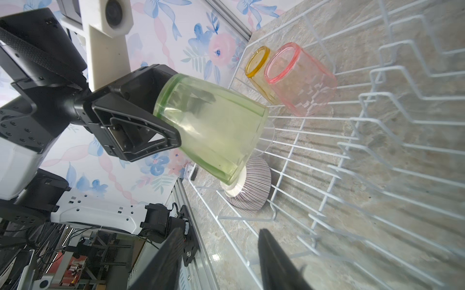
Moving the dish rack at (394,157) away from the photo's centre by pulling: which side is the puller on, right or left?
right

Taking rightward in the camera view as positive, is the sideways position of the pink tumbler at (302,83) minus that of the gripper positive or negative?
positive

